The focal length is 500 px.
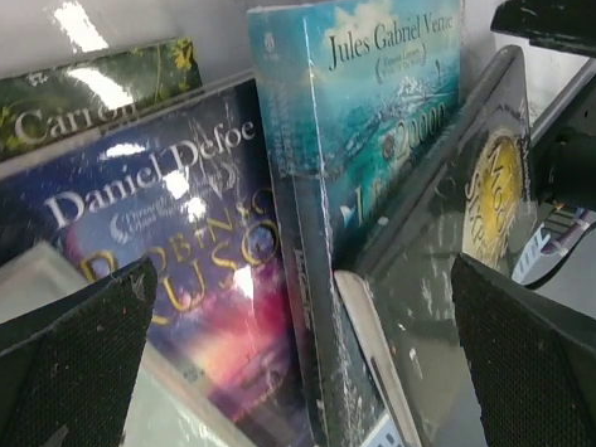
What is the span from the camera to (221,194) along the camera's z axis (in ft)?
0.667

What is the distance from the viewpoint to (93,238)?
0.177m

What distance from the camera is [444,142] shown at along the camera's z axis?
0.253 metres

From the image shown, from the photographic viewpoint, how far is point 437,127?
0.276 metres

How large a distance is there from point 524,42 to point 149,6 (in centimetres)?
28.9

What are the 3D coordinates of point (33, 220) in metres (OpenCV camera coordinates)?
(-0.087, -0.001, 0.163)

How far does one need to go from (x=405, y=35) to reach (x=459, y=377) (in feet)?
0.653

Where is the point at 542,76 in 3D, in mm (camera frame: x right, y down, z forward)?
(200, -120, 392)

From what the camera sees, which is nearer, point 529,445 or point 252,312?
point 529,445

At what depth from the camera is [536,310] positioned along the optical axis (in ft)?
0.316

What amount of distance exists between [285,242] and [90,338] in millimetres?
115

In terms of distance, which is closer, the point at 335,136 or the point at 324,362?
the point at 335,136

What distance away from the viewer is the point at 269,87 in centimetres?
18.3

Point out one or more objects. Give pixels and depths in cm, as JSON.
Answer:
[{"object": "dark purple-sunset paperback", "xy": [192, 261], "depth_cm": 20.4}, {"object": "green leafy-cover book", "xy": [48, 116], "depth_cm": 17.3}, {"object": "teal ocean-cover paperback", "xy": [381, 147], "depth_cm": 22.5}]

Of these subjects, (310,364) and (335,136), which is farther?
(310,364)

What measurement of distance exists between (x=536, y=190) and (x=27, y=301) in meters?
0.394

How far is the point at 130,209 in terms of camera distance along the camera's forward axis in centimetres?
18.2

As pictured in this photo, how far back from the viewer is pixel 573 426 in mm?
79
